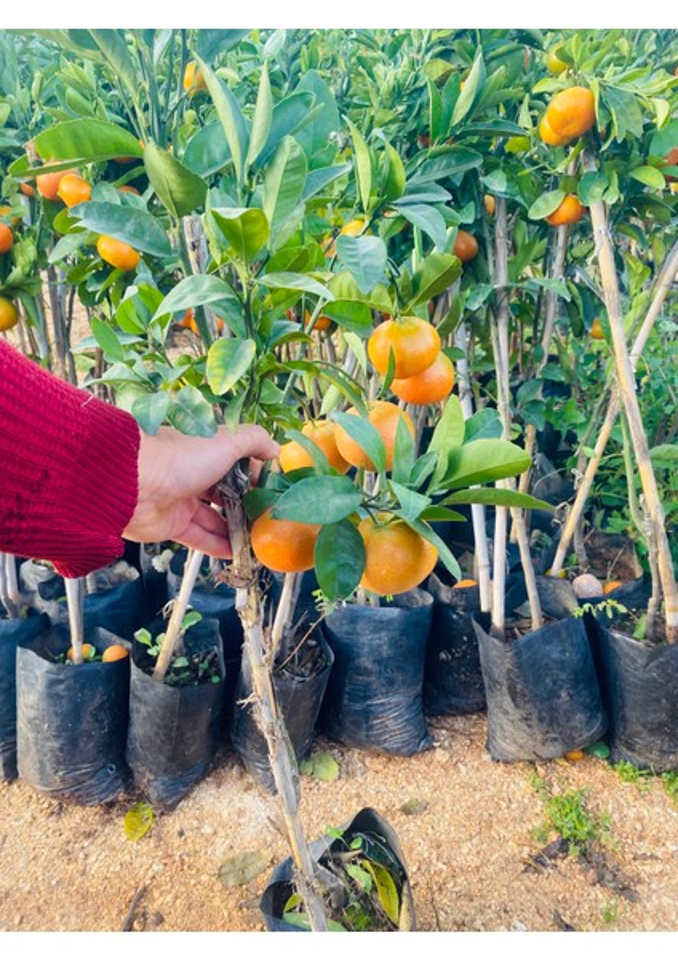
Is the small weed at pixel [573, 820] less than 0.8 m from the camera? Reply YES or NO. -> NO
The green leaf at pixel [229, 117] — depth? Tell me briefly. -> 0.60 m.
Need to know if the spot at pixel [96, 544] is further from the camera than the spot at pixel [426, 796]. Reply YES or NO. -> NO
What distance is the spot at pixel [525, 732] from the camera at? Tell me briefly. -> Estimated at 1.38 m.
Distance between the small weed at pixel [573, 820] and the green leaf at pixel [229, 117] please
Tell me briefly. -> Somewhere around 1.08 m.
How far apart, point to point, are the spot at pixel [122, 742] and the spot at pixel [426, 796]? Tell me briefly. -> Looks like 0.48 m.
What's the camera's distance to the spot at pixel [122, 742]? Tell me briefly. -> Depth: 1.39 m.
